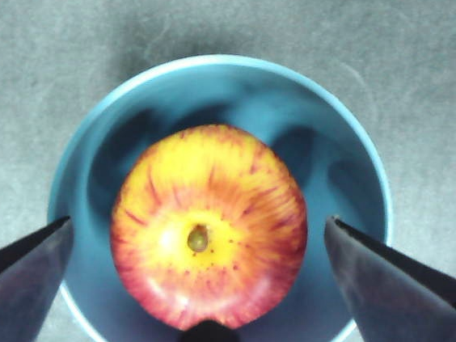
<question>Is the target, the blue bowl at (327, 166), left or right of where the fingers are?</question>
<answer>Right</answer>
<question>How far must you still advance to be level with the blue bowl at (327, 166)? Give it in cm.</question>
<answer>2.9 cm</answer>
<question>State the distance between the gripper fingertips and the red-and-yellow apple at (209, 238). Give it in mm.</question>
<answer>12 mm</answer>
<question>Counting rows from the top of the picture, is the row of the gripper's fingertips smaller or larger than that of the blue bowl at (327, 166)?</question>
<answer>Larger</answer>
